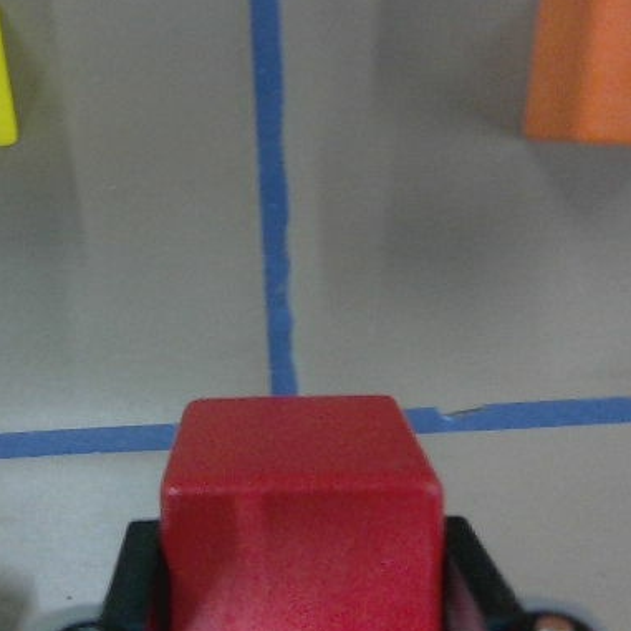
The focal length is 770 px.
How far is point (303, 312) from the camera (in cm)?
26.9
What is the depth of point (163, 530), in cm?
13.6
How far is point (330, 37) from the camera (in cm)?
25.1
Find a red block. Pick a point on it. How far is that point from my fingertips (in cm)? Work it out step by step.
Where the fingertips would meet: at (295, 560), depth ≈ 16.0 cm
Red block: at (303, 525), depth ≈ 13.3 cm
Forward = object depth − fingertip depth = 13.3 − 16.0 = -2.7 cm
Right of the fingertips ≈ 0.0 cm
Down from the fingertips ≈ -1.6 cm
Total distance = √(forward² + right² + down²) = √((-2.7)² + 0.0² + (-1.6)²) = 3.1 cm
